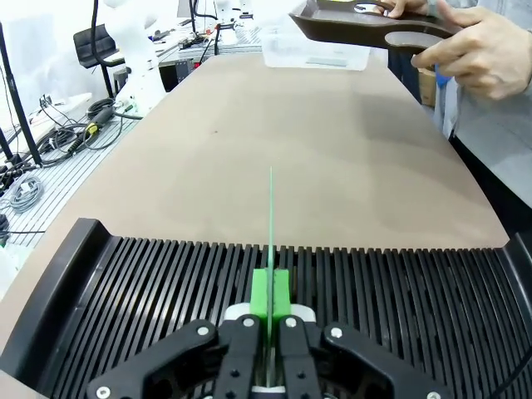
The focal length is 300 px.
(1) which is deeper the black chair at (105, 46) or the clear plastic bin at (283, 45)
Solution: The black chair
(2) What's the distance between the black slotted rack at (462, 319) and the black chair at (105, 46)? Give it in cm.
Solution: Approximately 328.2 centimeters
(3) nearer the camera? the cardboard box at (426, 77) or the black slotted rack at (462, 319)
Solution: The black slotted rack
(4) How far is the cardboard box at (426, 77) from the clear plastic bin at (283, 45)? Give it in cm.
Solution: Approximately 255.0 centimeters
